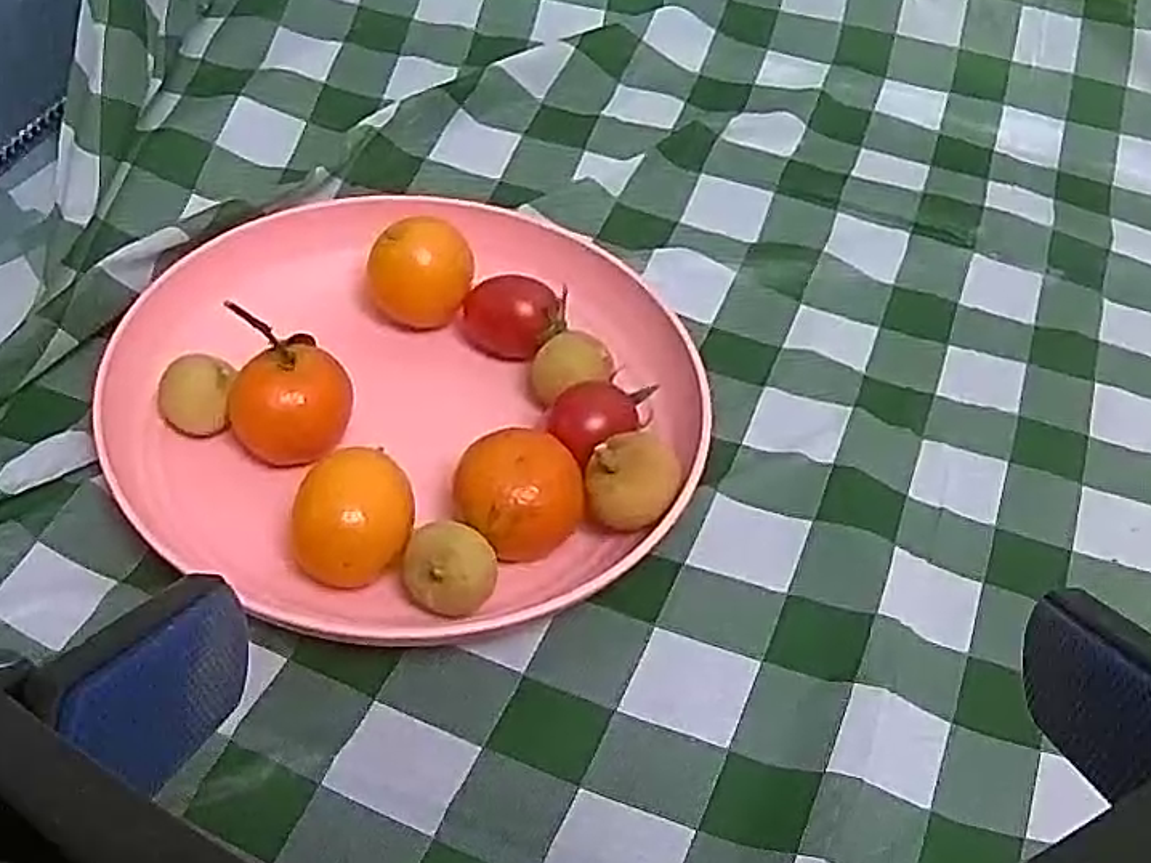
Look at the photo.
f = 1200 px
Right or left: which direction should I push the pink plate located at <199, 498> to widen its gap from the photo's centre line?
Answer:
Left
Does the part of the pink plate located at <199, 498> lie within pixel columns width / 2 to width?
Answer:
No
